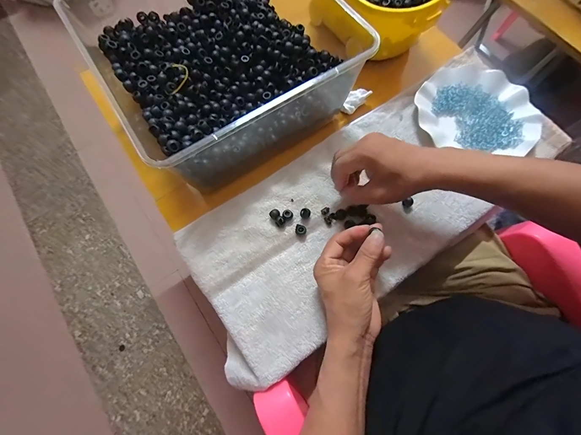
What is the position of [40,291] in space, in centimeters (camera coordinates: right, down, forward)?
(-99.5, 29.4, 108.8)

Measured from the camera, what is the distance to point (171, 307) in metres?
0.872

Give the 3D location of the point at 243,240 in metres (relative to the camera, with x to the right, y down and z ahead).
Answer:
(-0.067, 0.033, 0.390)

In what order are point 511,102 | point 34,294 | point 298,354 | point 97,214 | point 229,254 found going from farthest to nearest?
point 34,294
point 97,214
point 511,102
point 229,254
point 298,354

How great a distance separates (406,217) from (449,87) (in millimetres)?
246

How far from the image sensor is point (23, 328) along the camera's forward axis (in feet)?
3.134

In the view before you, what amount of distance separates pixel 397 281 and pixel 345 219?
0.109 m

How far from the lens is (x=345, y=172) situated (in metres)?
0.334

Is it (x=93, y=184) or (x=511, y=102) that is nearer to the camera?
(x=511, y=102)

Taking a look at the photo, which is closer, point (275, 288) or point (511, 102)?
point (275, 288)

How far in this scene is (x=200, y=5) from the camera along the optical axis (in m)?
0.411

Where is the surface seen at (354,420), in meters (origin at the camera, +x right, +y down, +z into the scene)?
(0.065, 0.208, 0.280)

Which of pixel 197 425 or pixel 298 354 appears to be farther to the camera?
pixel 197 425

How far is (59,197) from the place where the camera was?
0.973 metres

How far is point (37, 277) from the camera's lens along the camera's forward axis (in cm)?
112.5

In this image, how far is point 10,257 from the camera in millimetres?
1143

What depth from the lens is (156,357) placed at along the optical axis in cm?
79.8

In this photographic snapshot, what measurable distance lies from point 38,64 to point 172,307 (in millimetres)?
1218

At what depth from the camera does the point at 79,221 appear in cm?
93.8

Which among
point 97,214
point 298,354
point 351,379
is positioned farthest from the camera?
point 97,214

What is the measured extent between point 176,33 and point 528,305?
666 mm

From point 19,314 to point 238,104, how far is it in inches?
47.87

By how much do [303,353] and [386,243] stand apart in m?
0.187
